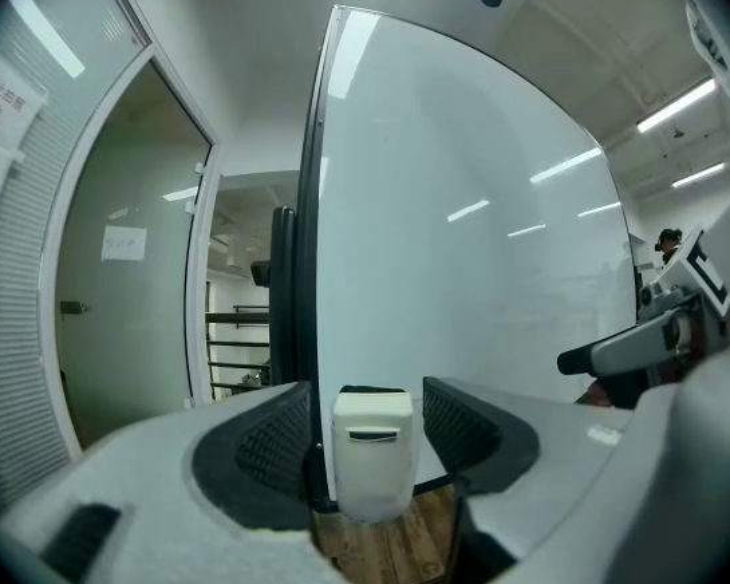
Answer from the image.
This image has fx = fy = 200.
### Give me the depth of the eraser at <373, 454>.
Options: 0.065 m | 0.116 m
0.116 m

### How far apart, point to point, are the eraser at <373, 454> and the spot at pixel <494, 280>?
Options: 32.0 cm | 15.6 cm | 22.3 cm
22.3 cm

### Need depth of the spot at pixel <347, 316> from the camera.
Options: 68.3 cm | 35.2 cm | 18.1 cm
18.1 cm

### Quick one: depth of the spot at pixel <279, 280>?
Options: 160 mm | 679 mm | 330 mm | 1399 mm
160 mm

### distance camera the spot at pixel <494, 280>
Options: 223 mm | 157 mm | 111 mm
223 mm

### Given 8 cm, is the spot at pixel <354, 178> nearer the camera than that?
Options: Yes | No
No

